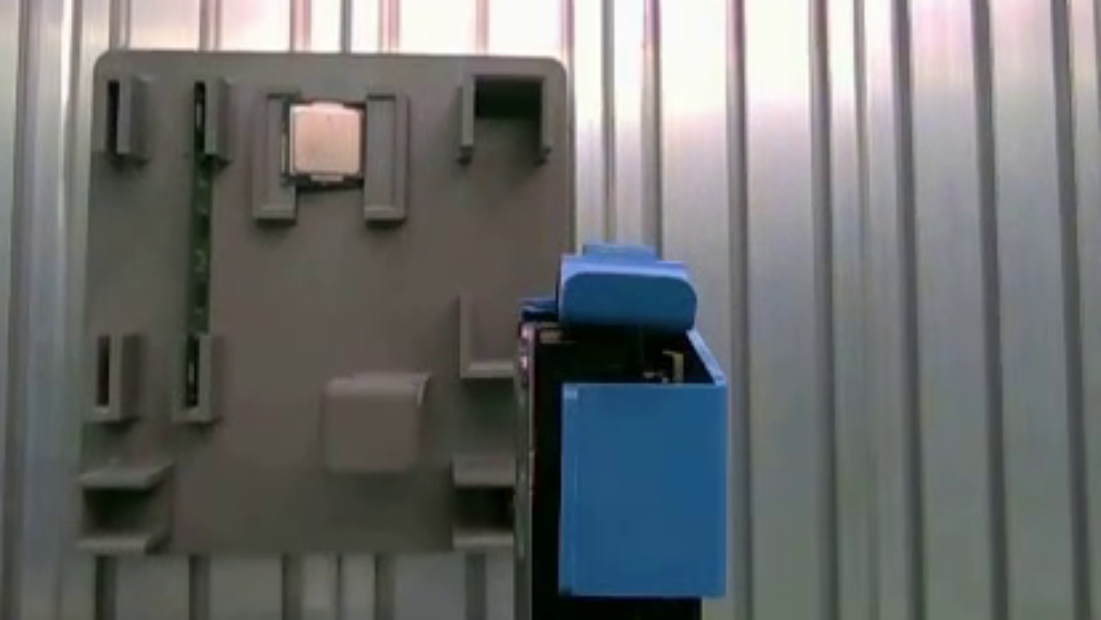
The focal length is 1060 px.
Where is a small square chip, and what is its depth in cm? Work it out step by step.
Position in the image: (317, 139)
Edge pixels: (325, 102), (325, 184)
Span in pixels = 184 - 102 = 82 px
Physical span ~ 3.5 cm
Depth = focal length * physical span / span in pixels = 1060 * 3.5 / 82 = 45.2 cm
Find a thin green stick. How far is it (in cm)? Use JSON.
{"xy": [195, 259], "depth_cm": 44.7}
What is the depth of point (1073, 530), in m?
0.476
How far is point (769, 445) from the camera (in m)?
0.470
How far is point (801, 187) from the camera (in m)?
0.482
